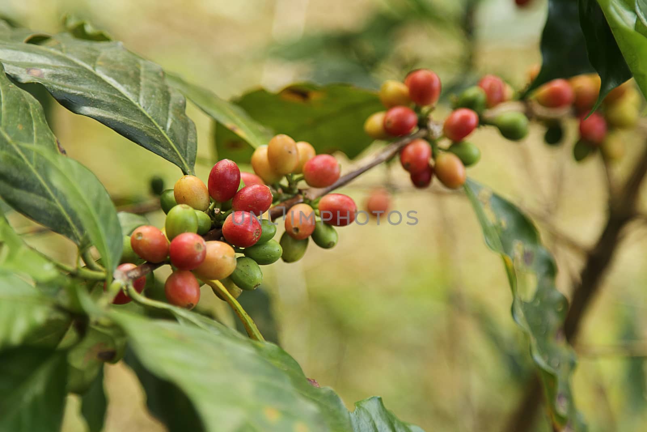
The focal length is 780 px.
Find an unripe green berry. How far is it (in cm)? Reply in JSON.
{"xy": [265, 252], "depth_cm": 27.0}
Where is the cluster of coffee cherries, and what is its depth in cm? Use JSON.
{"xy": [239, 222], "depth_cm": 25.7}
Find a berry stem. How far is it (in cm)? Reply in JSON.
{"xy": [237, 309], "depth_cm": 26.1}
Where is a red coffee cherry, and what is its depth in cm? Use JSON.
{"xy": [135, 285], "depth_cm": 25.0}
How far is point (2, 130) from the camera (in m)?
0.246
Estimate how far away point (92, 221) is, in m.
0.225
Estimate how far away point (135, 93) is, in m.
0.294
